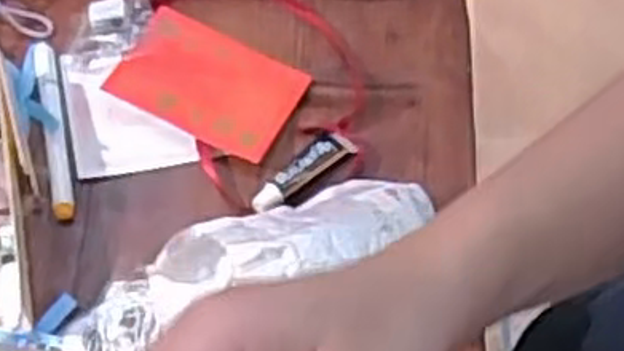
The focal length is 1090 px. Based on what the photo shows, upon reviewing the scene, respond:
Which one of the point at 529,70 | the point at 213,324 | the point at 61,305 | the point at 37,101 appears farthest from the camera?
the point at 529,70

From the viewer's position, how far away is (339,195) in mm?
653

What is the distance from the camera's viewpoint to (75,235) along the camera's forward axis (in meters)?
0.67

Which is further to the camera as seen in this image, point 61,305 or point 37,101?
point 37,101

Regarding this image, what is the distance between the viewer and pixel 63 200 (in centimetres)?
67.2

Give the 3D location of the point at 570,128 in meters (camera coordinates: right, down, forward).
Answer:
(0.093, -0.017, 0.394)

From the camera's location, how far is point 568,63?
178.9cm

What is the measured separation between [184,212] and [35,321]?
11.1 cm

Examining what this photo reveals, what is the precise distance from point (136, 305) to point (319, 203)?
123 millimetres

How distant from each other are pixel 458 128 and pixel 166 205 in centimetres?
19.3

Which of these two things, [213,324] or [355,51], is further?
[355,51]

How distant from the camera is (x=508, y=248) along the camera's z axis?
0.35 metres

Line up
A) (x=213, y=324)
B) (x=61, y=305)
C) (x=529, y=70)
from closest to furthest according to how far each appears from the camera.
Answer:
(x=213, y=324)
(x=61, y=305)
(x=529, y=70)

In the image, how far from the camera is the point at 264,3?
754mm

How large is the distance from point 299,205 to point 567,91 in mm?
1181

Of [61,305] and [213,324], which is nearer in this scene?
[213,324]

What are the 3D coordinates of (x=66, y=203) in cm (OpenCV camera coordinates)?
(-15.1, 1.7, 67.2)

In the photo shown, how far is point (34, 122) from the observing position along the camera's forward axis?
27.93 inches

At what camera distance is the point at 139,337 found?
2.051ft

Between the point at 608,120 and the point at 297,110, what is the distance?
34.0cm

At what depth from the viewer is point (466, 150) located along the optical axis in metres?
0.70

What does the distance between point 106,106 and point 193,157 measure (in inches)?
2.56

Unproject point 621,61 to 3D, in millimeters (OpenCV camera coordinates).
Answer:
(508, -188, 1803)
